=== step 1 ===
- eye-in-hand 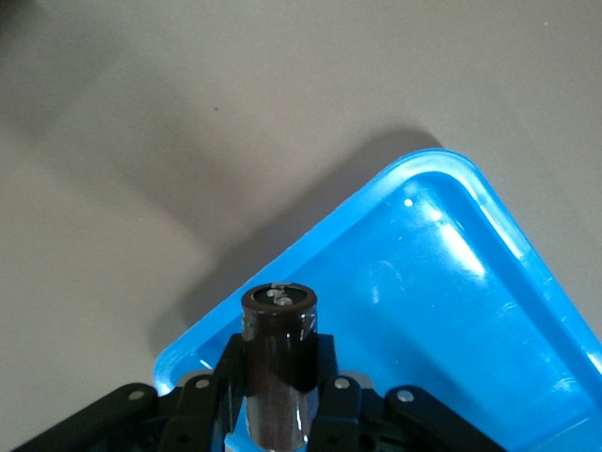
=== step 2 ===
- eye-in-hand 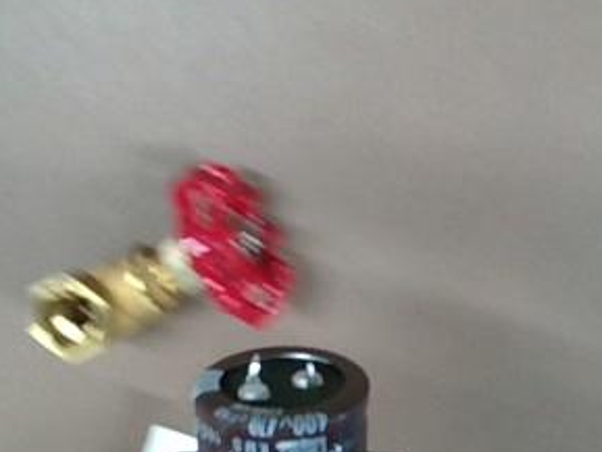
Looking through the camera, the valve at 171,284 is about 0.249 m away.
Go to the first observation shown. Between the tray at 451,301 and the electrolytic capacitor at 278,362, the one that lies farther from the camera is the tray.
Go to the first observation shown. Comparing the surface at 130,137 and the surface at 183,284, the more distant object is the surface at 183,284.
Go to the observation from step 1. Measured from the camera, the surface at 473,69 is 0.212 m away.
